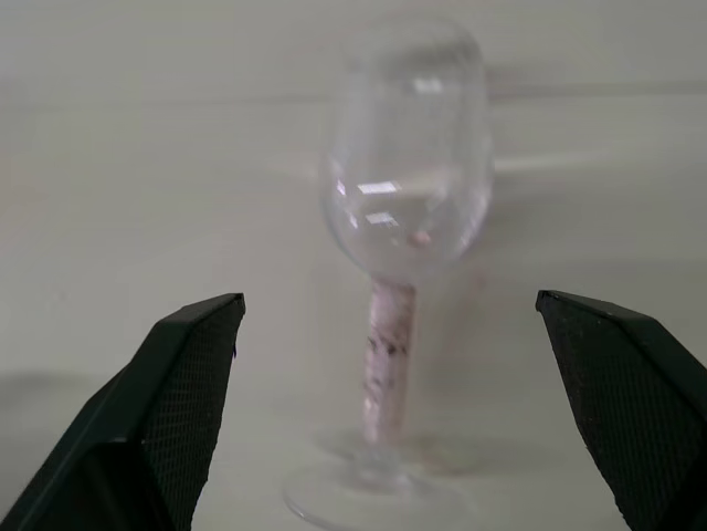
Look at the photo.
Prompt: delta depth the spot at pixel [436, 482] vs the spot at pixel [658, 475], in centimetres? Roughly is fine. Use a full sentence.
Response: The depth offset of the spot at pixel [436, 482] relative to the spot at pixel [658, 475] is 11 centimeters.

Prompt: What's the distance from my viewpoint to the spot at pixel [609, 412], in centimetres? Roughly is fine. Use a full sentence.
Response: From where the picture was taken, the spot at pixel [609, 412] is about 8 centimeters away.

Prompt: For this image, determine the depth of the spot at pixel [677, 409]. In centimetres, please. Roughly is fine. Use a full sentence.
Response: The distance between the lens and the spot at pixel [677, 409] is 6 centimeters.

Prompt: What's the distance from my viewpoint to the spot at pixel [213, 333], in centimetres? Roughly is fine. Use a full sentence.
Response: Looking through the camera, the spot at pixel [213, 333] is about 8 centimeters away.

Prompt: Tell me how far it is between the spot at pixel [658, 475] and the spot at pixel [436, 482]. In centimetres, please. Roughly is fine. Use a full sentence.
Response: The spot at pixel [436, 482] lies at a distance from the spot at pixel [658, 475] of about 13 centimeters.

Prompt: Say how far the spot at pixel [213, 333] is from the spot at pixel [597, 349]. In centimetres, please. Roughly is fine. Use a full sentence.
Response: The direct distance between the spot at pixel [213, 333] and the spot at pixel [597, 349] works out to 7 centimeters.

